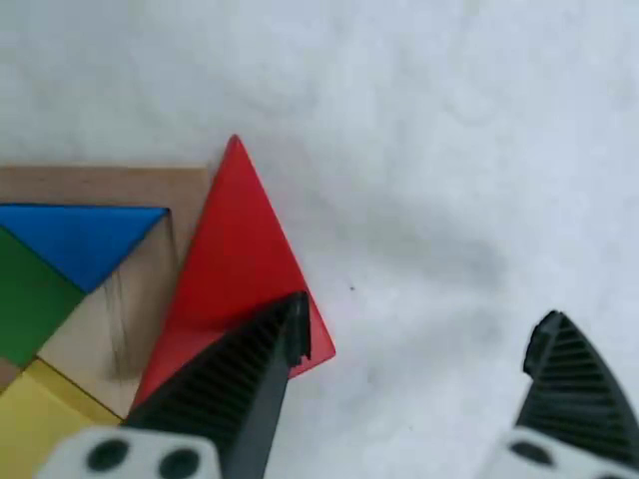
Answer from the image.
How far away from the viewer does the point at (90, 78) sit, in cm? Depth: 10.9 cm.
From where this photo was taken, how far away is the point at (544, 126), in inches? Its depth is about 4.4 in.
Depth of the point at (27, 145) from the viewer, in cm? 11.5 cm or so.
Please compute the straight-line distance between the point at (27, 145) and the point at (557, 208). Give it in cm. approx 13.7 cm
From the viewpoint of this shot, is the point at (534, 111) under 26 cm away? yes
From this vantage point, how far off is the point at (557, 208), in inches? The depth is 4.6 in.
